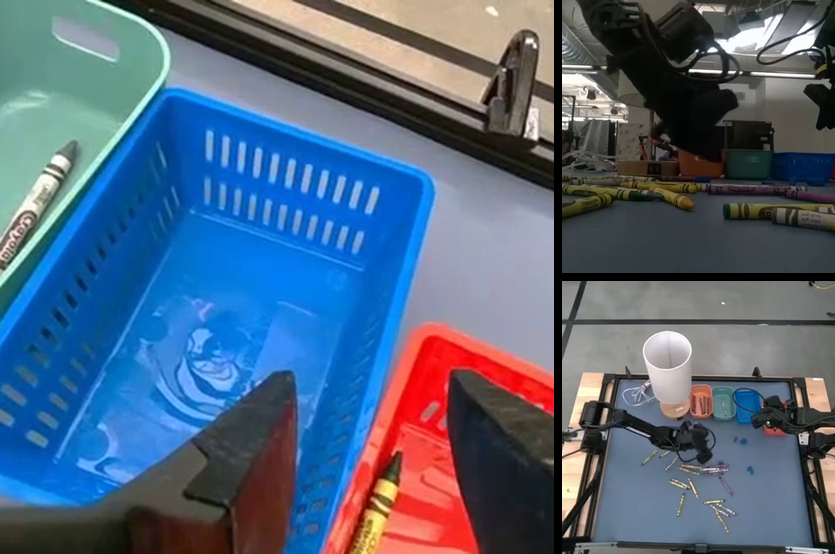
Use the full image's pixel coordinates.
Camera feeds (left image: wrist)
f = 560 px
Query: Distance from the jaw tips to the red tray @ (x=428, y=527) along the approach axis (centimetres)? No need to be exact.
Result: 7 centimetres
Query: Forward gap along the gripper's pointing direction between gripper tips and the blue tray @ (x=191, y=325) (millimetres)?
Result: 116 millimetres
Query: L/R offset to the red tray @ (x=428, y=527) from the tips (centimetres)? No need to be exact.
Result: Right by 3 centimetres
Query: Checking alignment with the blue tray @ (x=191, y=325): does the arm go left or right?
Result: Left
